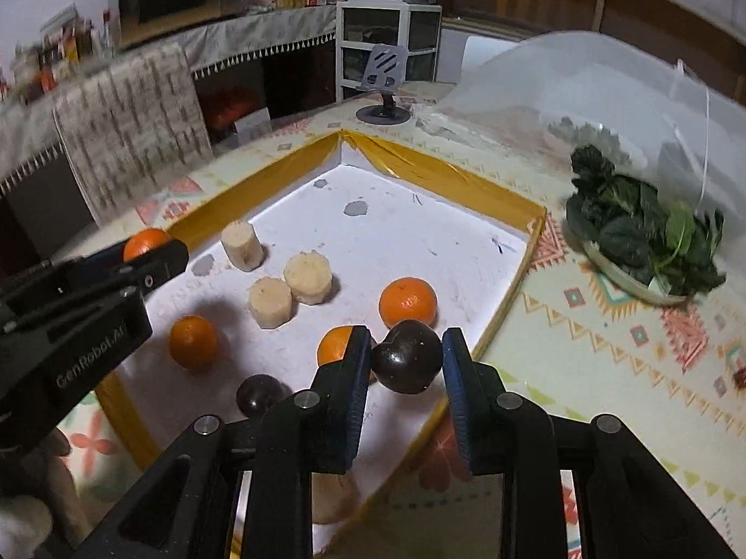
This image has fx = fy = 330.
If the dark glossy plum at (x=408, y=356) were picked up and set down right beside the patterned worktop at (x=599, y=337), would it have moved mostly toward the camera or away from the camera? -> away from the camera
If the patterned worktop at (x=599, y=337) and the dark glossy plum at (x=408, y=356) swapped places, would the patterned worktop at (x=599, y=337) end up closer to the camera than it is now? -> yes
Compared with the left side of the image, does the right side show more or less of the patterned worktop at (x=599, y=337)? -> more
